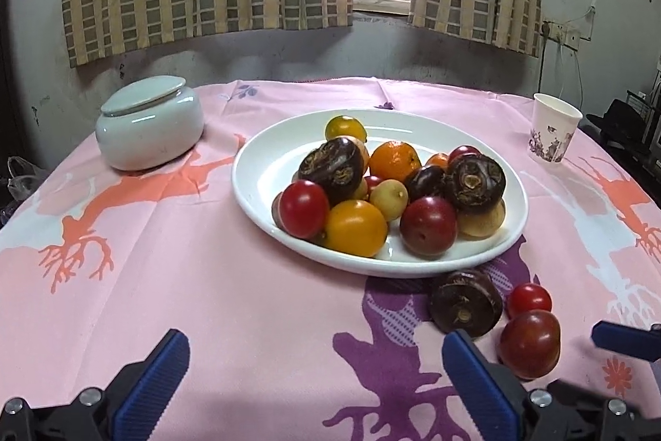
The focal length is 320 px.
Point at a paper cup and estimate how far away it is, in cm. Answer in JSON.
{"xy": [555, 120], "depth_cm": 28.0}
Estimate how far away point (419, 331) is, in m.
0.172
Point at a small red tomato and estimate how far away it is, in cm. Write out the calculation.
Location: (304, 201)
Endpoints: (294, 236), (311, 182)
Size in pixels = √((311 - 294)² + (236 - 182)²) = 57 px
Physical size ≈ 3.2 cm
Distance from the camera = focal length × physical size / size in pixels = 320 × 3.2 / 57 = 18.0 cm
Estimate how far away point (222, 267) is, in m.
0.207
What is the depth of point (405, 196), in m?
0.201
